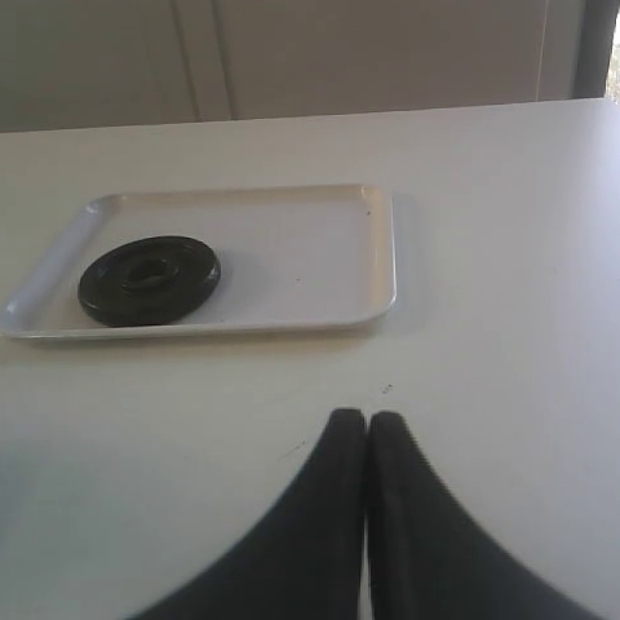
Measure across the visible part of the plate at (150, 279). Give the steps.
Physical size ≈ 9.2 cm
Edges: (78, 287), (221, 275)
Size in pixels = √((221 − 78)² + (287 − 275)²) = 144 px
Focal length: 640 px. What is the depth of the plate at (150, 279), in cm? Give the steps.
Distance from the camera = focal length × physical size / size in pixels = 640 × 9.2 / 144 = 40.9 cm
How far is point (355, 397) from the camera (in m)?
0.346
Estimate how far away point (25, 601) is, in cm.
26.5
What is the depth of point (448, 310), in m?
0.404
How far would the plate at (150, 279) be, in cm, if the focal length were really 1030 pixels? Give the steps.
Distance from the camera = focal length × physical size / size in pixels = 1030 × 9.2 / 144 = 65.8 cm
